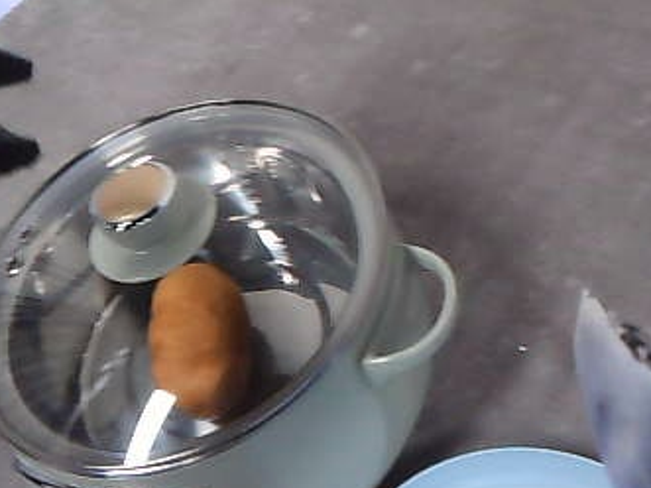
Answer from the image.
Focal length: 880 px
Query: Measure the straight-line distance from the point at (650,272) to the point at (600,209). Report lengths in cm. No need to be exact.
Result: 6 cm
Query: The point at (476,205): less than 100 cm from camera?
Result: yep
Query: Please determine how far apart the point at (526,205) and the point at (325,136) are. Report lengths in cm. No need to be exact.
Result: 18 cm
